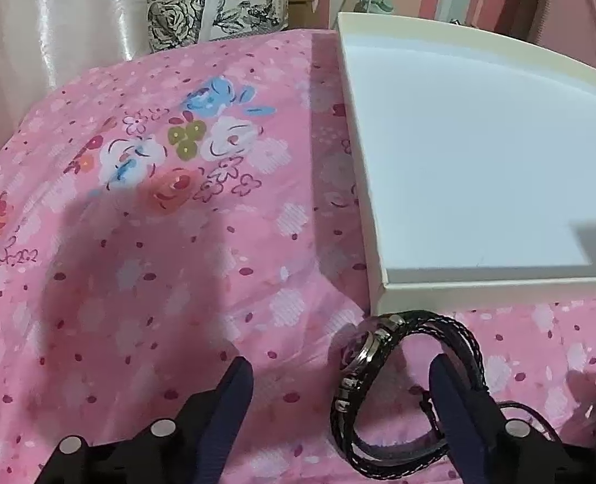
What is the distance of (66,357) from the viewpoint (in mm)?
125

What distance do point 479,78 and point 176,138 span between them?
0.769 feet

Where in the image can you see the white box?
(533, 279)

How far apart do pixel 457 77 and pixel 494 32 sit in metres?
0.80

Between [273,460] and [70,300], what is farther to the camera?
[70,300]

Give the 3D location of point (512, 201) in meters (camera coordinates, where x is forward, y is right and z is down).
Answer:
(0.166, 0.121, -0.026)

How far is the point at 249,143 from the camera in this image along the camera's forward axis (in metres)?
0.19

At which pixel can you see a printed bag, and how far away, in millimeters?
(214, 5), 386 millimeters

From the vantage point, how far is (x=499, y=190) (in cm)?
17.0

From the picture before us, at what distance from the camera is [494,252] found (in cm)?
15.0

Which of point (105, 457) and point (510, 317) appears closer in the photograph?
point (105, 457)

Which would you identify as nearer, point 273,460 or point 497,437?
point 497,437

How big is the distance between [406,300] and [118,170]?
0.15 meters

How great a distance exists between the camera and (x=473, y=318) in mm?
134

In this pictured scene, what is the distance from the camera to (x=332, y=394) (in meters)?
0.12

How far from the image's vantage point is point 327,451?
110 mm

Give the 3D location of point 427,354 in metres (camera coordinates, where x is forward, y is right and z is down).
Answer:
(0.128, 0.053, 0.046)

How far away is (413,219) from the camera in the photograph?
162 millimetres

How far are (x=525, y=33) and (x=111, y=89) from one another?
936 mm
